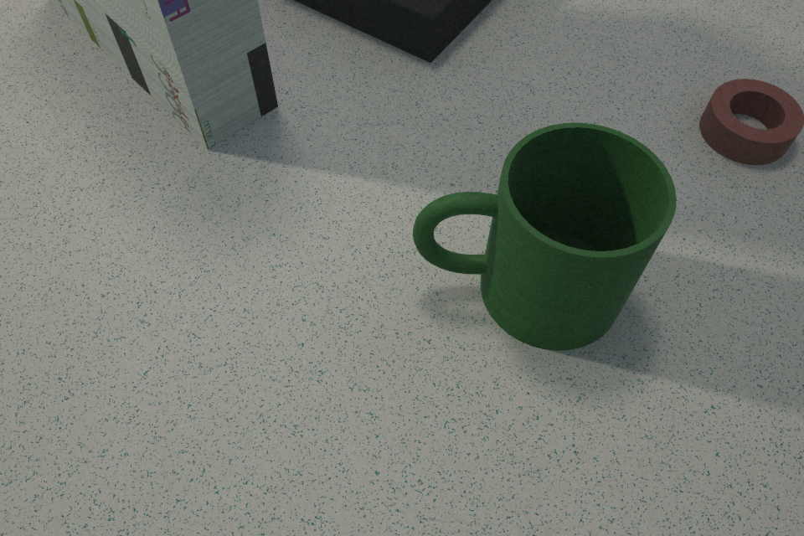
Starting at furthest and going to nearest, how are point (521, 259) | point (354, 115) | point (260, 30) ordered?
point (354, 115) > point (260, 30) > point (521, 259)

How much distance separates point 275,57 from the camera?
45.5cm

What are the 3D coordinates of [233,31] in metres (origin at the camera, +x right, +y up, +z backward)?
(-0.091, 0.127, -0.366)

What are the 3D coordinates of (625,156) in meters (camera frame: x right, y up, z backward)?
(0.102, 0.051, -0.310)

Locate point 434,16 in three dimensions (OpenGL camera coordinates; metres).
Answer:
(0.020, 0.157, -0.425)

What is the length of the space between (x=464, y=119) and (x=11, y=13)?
12.93 inches

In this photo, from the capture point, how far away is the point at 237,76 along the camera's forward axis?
0.39m

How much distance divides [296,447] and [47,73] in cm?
30.8

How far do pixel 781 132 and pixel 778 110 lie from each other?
0.077 ft

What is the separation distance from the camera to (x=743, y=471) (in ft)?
1.01

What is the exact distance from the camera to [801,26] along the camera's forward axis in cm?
47.7

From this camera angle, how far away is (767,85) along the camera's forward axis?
1.367 feet

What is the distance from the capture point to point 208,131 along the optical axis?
399mm

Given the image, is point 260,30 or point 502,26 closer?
point 260,30

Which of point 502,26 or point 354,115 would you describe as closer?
point 354,115

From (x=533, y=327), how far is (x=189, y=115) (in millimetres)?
231

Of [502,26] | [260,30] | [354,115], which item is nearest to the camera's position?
[260,30]

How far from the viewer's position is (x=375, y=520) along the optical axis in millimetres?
294

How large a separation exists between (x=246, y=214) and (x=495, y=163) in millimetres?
148

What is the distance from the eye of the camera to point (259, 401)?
323 mm

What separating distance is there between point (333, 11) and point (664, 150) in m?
0.24

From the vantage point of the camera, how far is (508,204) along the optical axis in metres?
0.28
